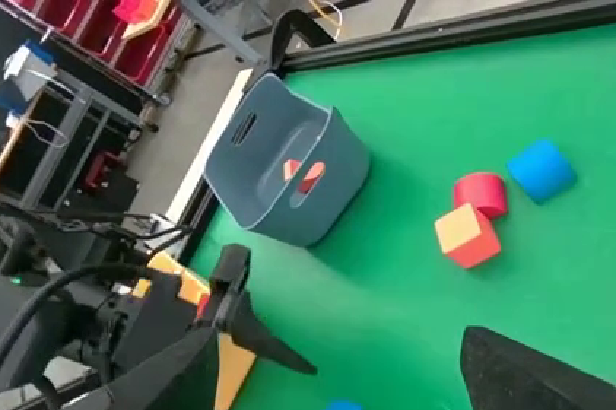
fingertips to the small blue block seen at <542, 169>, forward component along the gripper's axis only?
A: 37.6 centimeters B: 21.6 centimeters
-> B: 21.6 centimeters
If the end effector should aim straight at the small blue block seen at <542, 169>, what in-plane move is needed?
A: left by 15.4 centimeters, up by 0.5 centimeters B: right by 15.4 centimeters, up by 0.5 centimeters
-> B: right by 15.4 centimeters, up by 0.5 centimeters
